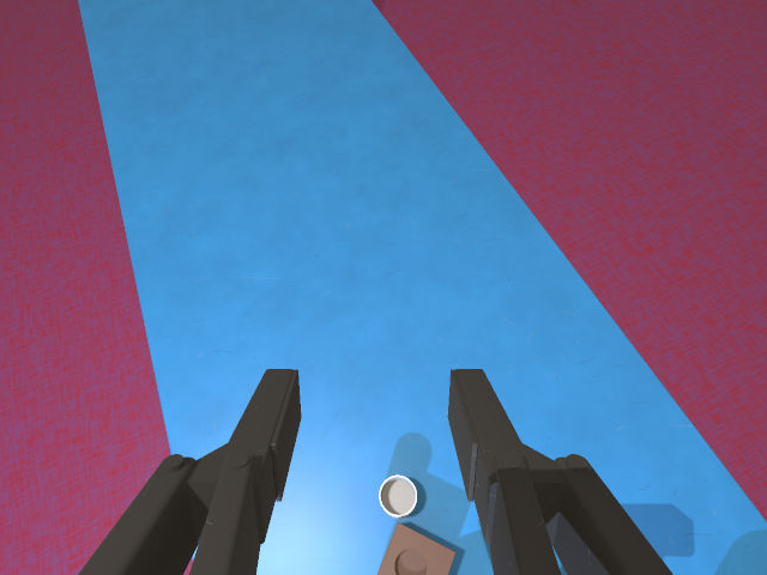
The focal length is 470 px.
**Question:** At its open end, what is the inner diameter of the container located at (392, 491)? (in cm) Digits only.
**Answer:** 3.2

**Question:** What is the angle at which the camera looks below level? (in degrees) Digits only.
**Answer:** 62

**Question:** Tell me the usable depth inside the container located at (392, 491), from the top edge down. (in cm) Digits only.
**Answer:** 2.4

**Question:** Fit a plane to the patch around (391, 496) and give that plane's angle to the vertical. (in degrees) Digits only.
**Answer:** 90

